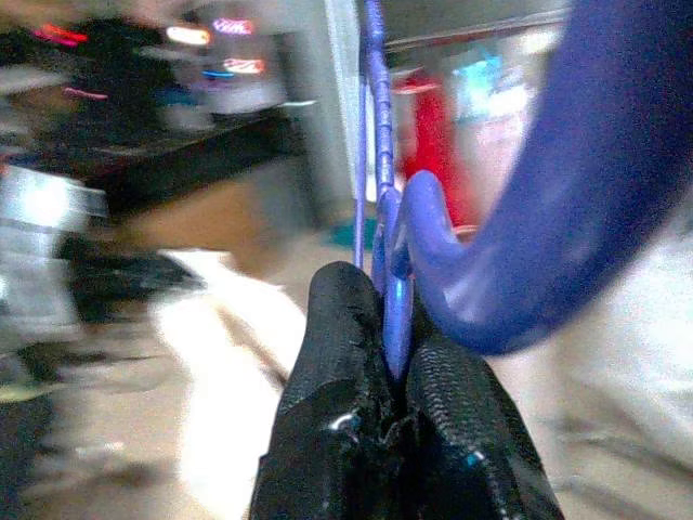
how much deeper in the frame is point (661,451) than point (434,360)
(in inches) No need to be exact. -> ~32 in
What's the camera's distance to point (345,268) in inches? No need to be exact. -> ~3 in
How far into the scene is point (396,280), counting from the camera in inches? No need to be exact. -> ~3 in
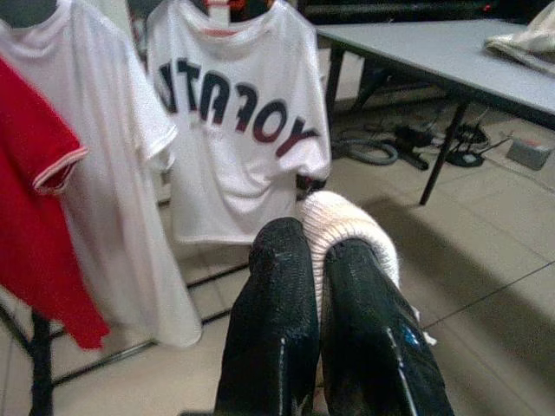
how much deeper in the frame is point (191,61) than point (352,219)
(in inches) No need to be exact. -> ~24 in
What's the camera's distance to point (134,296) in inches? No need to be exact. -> ~31 in
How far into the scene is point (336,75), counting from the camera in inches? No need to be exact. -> ~34 in
